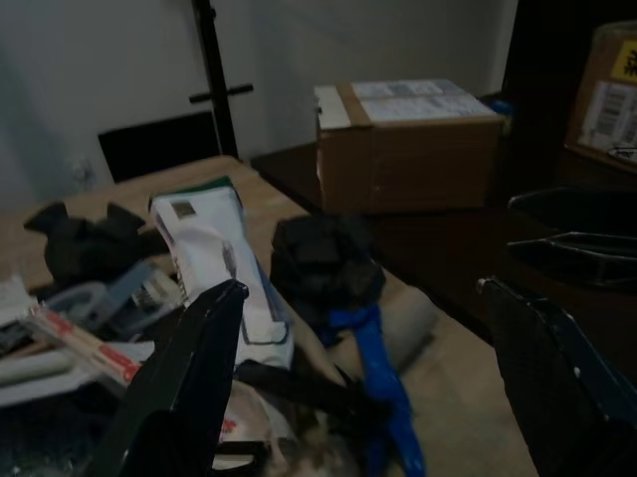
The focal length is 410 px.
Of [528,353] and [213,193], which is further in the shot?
[213,193]

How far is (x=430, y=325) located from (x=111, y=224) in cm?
26.2

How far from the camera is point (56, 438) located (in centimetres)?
20.1

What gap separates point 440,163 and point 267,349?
335 mm

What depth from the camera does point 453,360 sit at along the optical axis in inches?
11.49

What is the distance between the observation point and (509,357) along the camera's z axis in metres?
0.09

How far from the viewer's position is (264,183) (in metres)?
0.56

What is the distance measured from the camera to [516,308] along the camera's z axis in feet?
0.29

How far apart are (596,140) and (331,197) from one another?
0.44 m

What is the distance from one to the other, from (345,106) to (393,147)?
0.10 meters

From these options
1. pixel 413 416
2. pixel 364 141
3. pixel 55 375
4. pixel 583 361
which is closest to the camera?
pixel 583 361

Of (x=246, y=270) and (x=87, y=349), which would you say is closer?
(x=87, y=349)

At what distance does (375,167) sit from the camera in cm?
47.0

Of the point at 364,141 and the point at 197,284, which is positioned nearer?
the point at 197,284

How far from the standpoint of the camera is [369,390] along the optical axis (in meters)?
0.21

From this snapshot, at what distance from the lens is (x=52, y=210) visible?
1.064 feet

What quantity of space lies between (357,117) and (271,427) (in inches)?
14.78

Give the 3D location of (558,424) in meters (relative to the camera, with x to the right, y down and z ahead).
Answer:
(0.041, 0.034, 0.071)

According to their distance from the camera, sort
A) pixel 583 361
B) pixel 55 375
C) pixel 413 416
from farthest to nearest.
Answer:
pixel 413 416 → pixel 55 375 → pixel 583 361

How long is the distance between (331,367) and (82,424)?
0.14 meters

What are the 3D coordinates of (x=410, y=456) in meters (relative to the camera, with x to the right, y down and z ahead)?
(0.039, 0.104, 0.184)

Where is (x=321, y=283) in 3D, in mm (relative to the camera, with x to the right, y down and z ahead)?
(-3, 38, 303)

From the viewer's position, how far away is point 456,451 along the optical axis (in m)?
0.23
